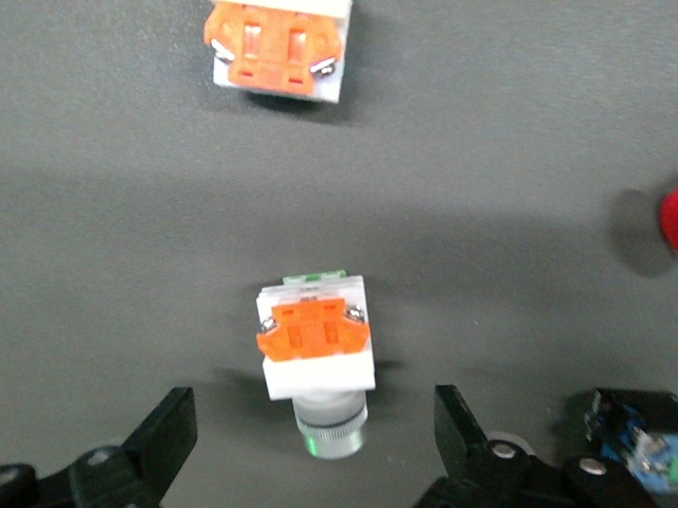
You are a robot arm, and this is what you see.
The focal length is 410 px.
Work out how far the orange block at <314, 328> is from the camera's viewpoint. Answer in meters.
I'd say 0.138 meters.
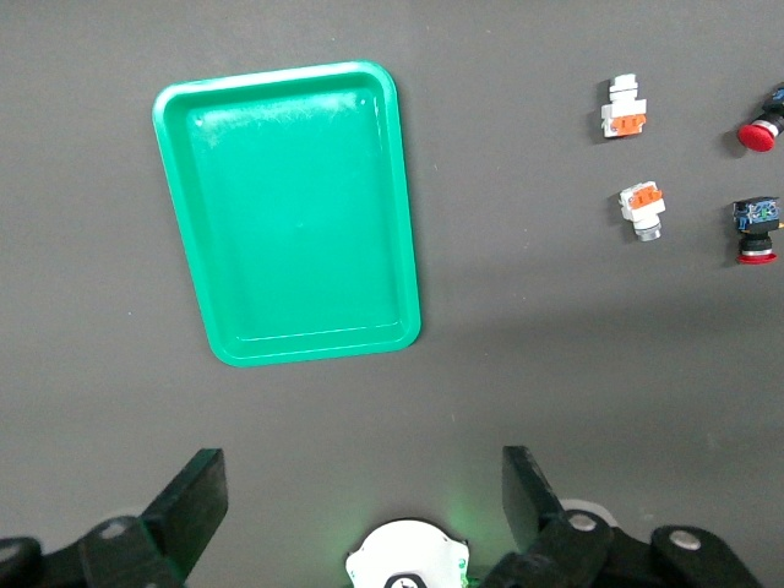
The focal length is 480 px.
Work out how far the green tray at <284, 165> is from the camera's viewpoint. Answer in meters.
I'd say 0.550 meters.
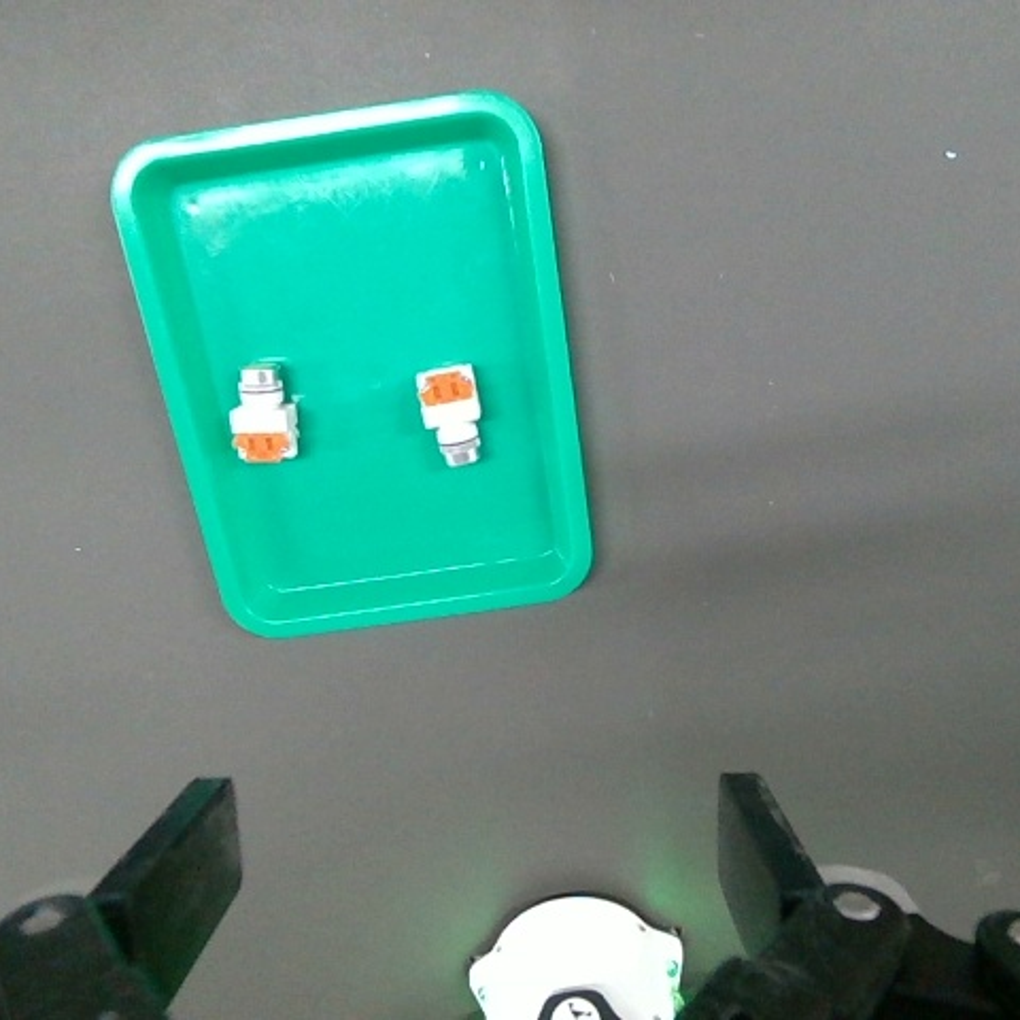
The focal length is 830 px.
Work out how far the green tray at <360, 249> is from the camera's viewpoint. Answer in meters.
I'd say 0.536 meters.
